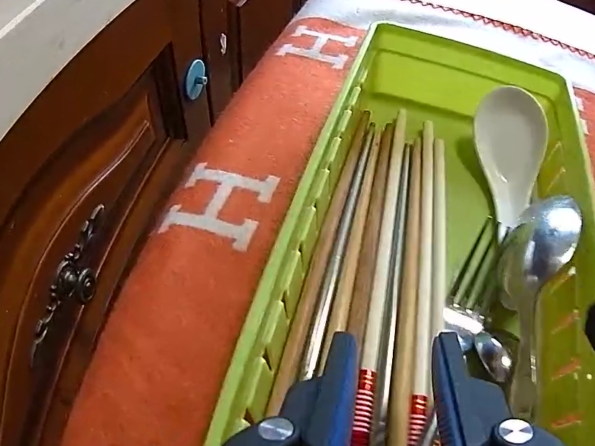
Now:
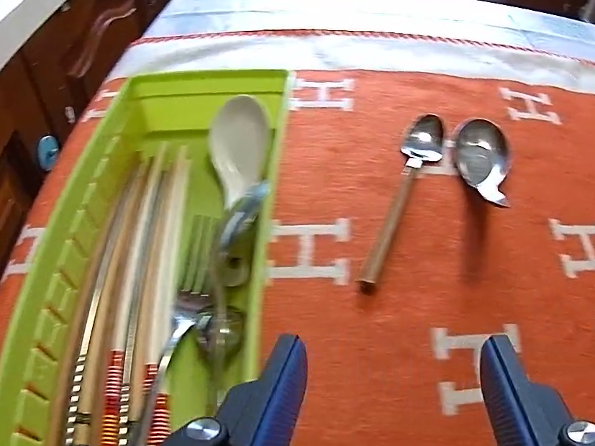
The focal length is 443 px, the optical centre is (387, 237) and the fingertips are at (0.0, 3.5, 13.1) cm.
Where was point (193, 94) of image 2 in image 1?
[446, 66]
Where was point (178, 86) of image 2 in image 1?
[430, 51]
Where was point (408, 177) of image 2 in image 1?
out of view
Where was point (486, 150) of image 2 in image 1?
out of view
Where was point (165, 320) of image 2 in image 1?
[434, 337]
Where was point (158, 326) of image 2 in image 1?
[425, 344]
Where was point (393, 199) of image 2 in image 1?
out of view
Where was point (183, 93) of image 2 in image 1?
[434, 61]
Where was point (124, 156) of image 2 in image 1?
[357, 113]
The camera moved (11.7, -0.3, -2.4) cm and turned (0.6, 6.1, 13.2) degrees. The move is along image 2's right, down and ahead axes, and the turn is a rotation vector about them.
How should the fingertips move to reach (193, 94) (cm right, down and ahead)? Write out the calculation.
Match in image 1: (446, 66)
Lens distortion: too large to triangulate
Depth by eye: about 26.8 cm
Right of the camera: about -13.1 cm
Down from the camera: about -9.6 cm
Offset = (right, down, depth) - fingertips = (-13.1, -9.6, 26.8) - (0.0, 3.5, 13.1) = (-13.1, -13.1, 13.7) cm
Is that point where the fingertips would close? no
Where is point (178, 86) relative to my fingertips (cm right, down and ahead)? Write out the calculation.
Match in image 1: (430, 51)
Lens distortion: too large to triangulate
Depth by eye: about 26.3 cm
Right of the camera: about -14.1 cm
Down from the camera: about -10.1 cm
Offset = (right, down, depth) - fingertips = (-14.1, -10.1, 26.3) - (0.0, 3.5, 13.1) = (-14.1, -13.6, 13.2) cm
Is that point where the fingertips would close? no
